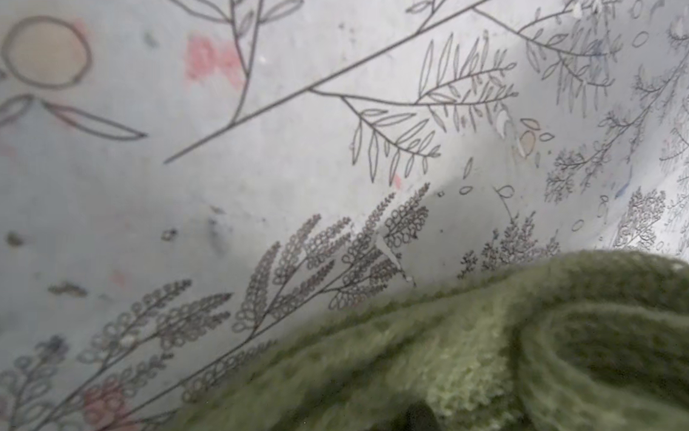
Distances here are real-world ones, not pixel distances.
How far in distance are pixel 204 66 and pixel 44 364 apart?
0.152ft

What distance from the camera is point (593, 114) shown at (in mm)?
127

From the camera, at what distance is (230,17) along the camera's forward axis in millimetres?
61

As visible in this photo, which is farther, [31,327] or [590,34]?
[590,34]

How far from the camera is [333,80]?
0.241ft

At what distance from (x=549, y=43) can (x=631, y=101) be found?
60 millimetres

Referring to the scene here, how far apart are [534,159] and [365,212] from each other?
0.061 meters

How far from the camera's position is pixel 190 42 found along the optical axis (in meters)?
0.059

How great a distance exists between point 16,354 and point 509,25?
10.9cm

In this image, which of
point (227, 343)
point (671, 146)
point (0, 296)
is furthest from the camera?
point (671, 146)

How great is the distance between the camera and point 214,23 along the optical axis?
0.060 m

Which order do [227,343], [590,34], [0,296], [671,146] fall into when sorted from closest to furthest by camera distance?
[0,296] < [227,343] < [590,34] < [671,146]

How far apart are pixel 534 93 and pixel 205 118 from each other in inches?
3.43

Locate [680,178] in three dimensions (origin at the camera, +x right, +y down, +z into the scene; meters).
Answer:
(0.164, -0.017, 0.191)

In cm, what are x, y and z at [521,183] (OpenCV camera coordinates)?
(5.2, -0.9, 11.6)

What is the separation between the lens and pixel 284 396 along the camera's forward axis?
80 mm

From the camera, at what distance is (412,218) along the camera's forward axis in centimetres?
9.5

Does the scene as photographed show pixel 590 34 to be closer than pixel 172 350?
No

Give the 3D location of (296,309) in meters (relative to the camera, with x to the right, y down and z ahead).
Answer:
(-0.009, 0.017, 0.084)

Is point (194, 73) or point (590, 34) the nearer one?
point (194, 73)

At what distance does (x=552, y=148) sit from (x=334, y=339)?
8.4 centimetres

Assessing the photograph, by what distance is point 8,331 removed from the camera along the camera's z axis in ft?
0.191

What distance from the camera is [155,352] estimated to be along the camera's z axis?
70mm
